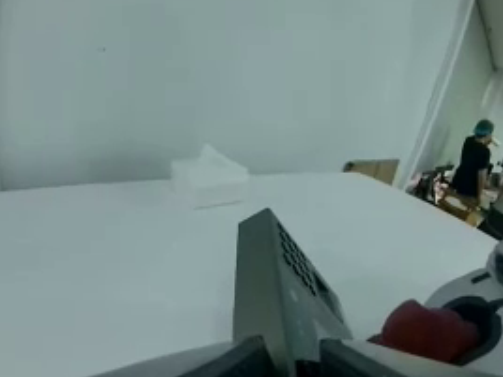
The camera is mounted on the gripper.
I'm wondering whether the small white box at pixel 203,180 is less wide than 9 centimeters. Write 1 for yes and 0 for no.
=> 0
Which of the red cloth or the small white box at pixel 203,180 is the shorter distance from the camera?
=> red cloth
